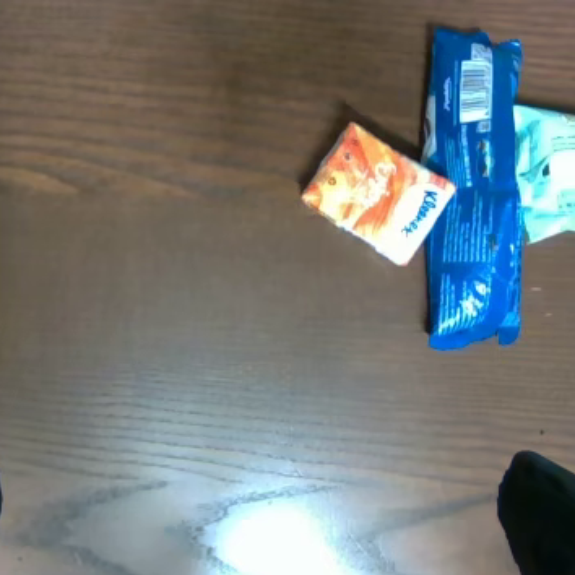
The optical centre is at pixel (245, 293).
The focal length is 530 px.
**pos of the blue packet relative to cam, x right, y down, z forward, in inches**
(5.1, -1.1, 11.7)

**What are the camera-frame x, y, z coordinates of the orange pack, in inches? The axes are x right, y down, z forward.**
(2.8, -2.3, 11.7)

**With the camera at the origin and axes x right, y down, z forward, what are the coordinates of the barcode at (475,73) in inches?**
(5.1, -4.9, 11.6)

